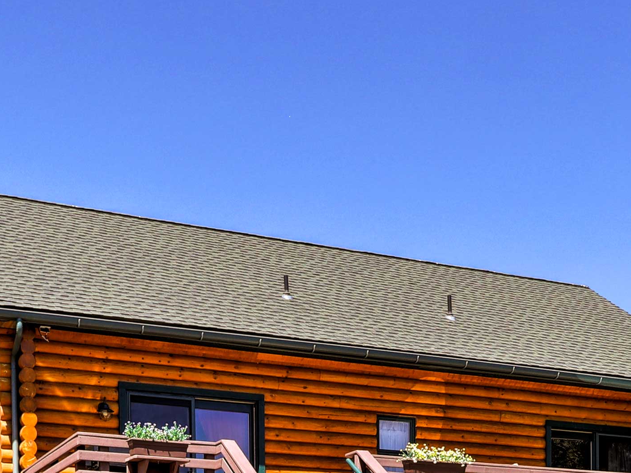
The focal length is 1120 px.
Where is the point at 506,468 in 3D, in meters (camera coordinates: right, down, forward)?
(2.50, 3.05, 14.41)

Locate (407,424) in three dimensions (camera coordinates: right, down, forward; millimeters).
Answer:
(1446, 2974, 17488)

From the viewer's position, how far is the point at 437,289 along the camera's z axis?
21395 mm

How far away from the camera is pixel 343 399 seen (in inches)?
672

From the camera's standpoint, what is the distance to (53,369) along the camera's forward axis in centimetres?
1529

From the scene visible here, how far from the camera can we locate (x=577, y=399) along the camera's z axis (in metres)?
18.8

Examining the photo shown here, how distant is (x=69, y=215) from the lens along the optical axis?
20.2 metres

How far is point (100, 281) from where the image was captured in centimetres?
1685

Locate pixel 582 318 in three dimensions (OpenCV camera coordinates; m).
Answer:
(5.29, 1.62, 21.85)

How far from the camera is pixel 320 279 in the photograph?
2012cm

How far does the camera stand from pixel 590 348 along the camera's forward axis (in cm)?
1985

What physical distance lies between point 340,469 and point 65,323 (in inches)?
186

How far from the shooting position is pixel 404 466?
14.1 meters
